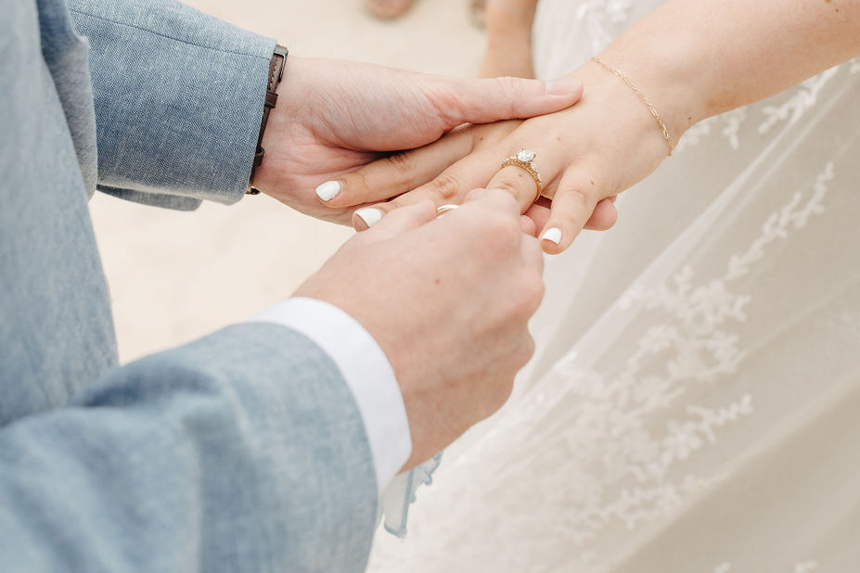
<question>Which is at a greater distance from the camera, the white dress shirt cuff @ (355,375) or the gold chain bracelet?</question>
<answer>The gold chain bracelet</answer>
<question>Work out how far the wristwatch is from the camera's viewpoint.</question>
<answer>Approximately 933 millimetres</answer>
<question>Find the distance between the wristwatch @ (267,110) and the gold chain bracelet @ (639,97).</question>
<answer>Approximately 197 millimetres</answer>
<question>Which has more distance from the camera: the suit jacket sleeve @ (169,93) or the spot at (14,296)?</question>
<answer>The suit jacket sleeve @ (169,93)</answer>
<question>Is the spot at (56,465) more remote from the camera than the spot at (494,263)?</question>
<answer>No</answer>
